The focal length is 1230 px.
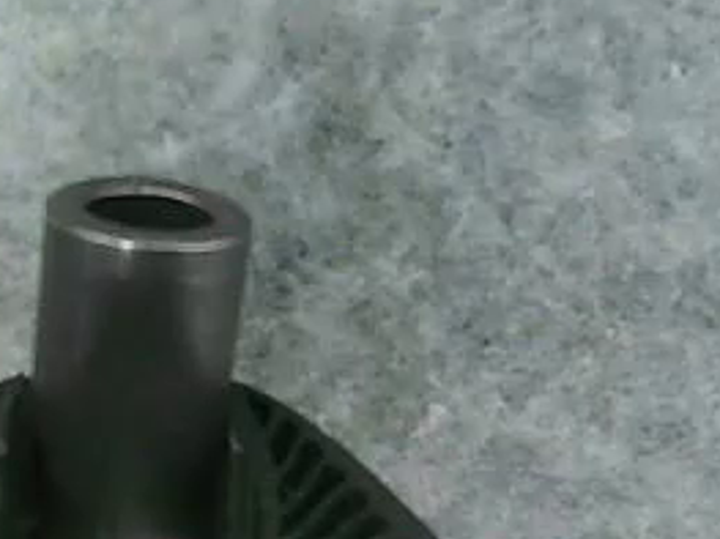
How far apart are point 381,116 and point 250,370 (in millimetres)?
33

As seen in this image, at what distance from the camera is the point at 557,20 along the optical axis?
14.1 cm

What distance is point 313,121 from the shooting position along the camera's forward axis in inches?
5.44

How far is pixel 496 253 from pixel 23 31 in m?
0.059

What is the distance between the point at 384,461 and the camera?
0.146 m

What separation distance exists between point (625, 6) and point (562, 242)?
1.08 inches

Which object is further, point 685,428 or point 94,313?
point 685,428

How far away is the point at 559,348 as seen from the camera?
0.148 metres

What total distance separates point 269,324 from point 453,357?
0.071ft

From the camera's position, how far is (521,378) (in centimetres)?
14.8

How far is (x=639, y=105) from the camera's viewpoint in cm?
14.5

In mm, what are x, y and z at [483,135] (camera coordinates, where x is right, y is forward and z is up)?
(14, 142, 15)

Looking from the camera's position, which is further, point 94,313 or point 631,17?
point 631,17

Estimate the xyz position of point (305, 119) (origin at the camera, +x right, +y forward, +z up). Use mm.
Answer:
(-6, 138, 17)

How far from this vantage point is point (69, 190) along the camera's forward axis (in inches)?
4.67

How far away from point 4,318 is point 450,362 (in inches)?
2.03

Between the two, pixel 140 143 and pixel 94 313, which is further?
pixel 140 143

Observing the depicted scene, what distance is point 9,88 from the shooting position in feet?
0.432

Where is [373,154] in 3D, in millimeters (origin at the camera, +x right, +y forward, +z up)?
(2, 140, 13)

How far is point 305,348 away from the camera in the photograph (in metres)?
0.142

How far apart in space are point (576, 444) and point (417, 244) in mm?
31
